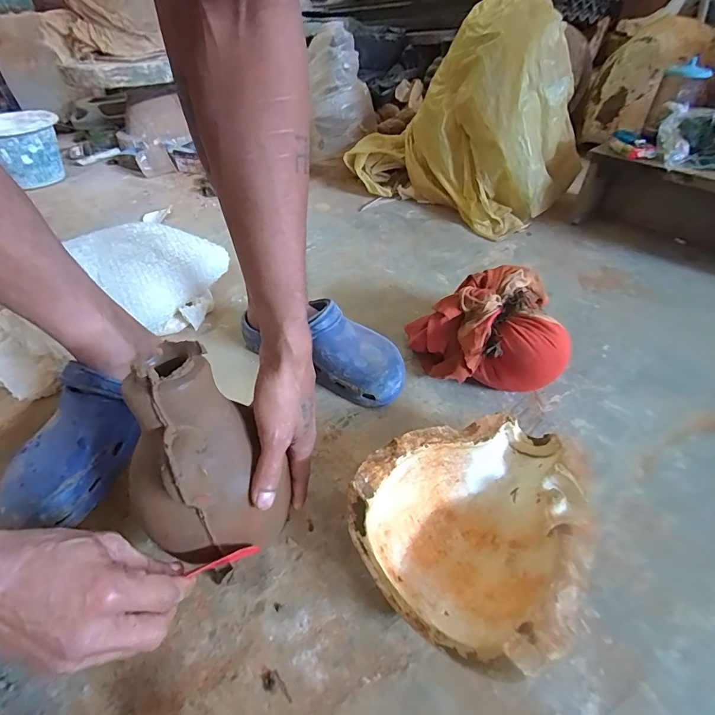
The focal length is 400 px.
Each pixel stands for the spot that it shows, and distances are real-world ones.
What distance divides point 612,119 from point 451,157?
611 millimetres

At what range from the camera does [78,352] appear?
444mm

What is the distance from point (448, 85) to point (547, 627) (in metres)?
1.01

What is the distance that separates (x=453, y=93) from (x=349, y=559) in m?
0.94

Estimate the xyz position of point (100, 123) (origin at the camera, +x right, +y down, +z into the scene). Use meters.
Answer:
(-0.961, -0.877, 1.486)

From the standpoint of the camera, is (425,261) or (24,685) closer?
(24,685)

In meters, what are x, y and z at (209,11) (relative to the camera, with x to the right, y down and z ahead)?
(-0.093, -0.217, 0.249)

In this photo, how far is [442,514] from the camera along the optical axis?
41.0 centimetres

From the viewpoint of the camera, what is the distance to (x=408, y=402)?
21.69 inches

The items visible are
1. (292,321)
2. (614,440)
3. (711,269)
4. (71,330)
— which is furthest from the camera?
(711,269)

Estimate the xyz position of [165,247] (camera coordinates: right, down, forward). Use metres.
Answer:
(-0.337, -0.193, 0.695)

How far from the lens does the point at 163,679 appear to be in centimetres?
33.7

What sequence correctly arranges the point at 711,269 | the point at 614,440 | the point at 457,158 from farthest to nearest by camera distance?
the point at 457,158, the point at 711,269, the point at 614,440

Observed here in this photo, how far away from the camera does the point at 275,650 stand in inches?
13.74

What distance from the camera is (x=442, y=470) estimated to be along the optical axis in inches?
16.31

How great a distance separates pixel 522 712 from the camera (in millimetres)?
317

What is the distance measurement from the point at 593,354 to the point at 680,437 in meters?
0.16

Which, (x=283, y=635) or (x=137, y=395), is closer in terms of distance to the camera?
(x=137, y=395)

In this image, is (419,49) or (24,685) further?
(419,49)

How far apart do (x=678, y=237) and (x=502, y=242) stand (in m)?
0.35

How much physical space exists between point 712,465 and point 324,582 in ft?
1.54

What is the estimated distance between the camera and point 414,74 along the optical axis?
5.001 ft

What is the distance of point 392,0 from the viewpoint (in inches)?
67.78
